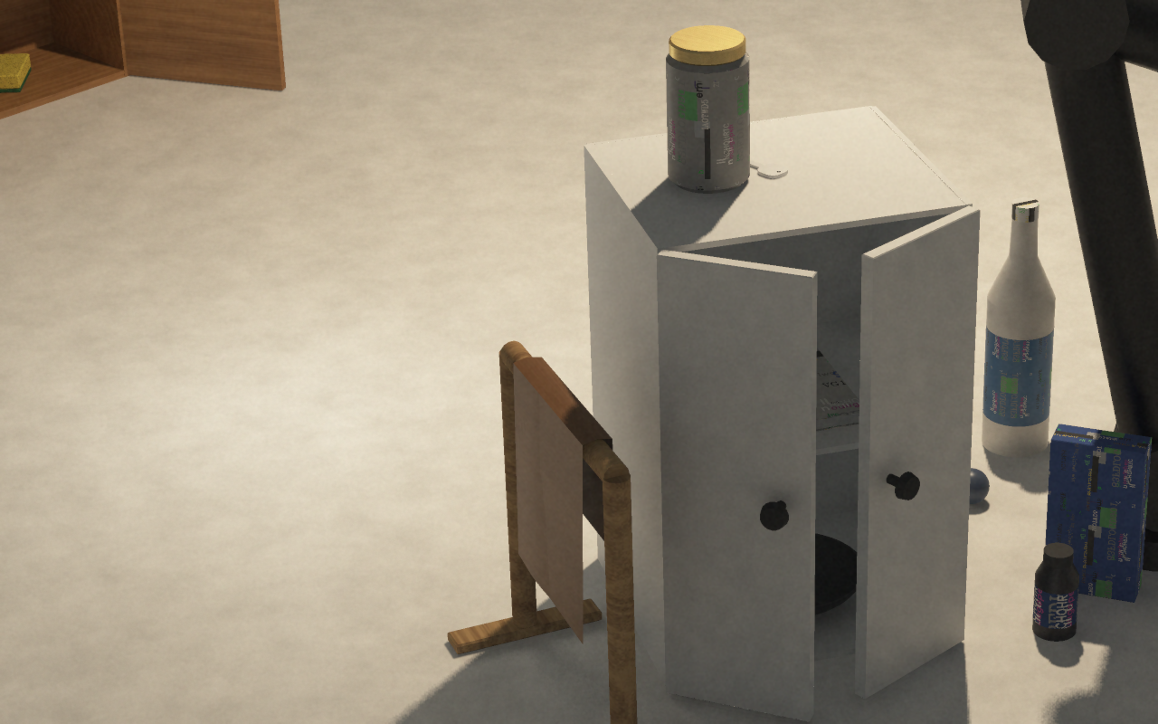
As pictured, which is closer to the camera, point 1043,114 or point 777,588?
point 777,588

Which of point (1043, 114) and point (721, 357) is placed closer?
point (721, 357)

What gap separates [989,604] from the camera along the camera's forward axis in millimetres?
2885

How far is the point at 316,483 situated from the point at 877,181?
827 millimetres

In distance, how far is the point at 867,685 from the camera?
2727 mm

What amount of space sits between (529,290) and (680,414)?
39.92 inches

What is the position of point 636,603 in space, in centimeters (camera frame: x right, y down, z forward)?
(5.9, 24.8, 284.2)

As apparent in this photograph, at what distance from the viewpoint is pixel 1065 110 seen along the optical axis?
8.991ft

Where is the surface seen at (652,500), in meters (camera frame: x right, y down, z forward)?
(0.072, 0.136, 2.707)

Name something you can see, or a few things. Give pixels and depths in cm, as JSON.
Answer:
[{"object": "box", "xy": [1100, 507], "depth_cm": 284.2}, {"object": "key", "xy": [770, 169], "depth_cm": 269.3}]

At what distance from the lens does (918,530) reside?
2.702 m

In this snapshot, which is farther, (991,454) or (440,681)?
(991,454)

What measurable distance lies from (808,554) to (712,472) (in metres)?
0.119

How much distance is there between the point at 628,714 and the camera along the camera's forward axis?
2597 mm

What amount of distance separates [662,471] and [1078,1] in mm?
605

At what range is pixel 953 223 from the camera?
2.579m

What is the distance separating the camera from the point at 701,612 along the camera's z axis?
2.693m

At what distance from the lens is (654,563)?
2.739m
